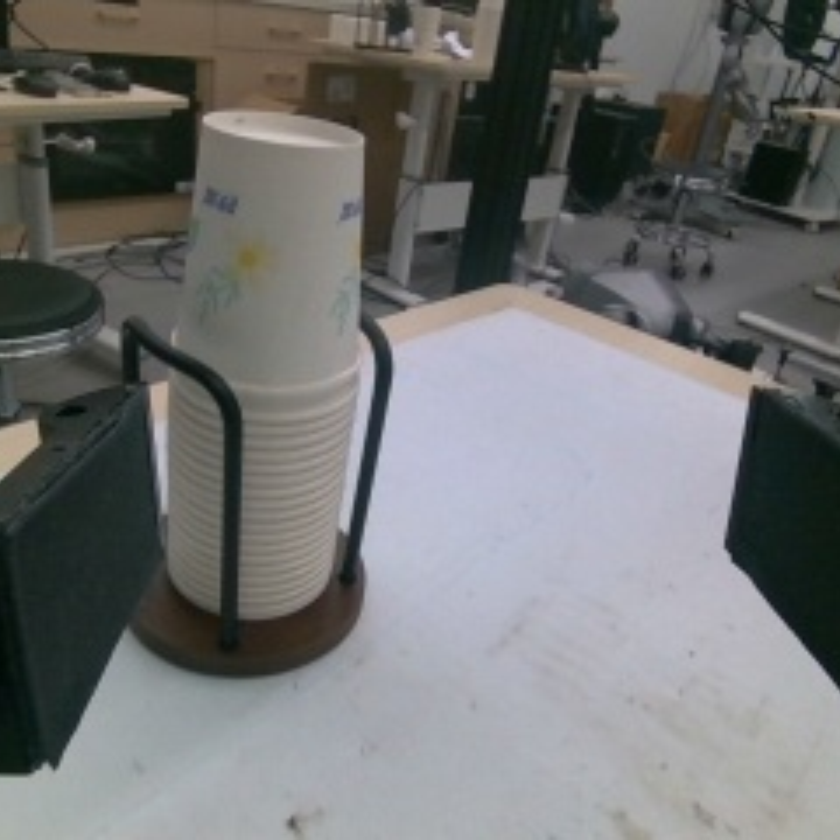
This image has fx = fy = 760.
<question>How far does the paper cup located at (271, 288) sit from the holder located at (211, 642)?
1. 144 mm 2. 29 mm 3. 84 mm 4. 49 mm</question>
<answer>1</answer>
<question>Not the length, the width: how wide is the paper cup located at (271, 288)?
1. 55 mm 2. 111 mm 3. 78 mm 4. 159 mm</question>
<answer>1</answer>
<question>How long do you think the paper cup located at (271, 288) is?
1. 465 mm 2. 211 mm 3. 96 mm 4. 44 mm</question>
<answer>3</answer>
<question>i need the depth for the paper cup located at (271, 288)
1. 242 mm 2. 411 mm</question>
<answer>1</answer>
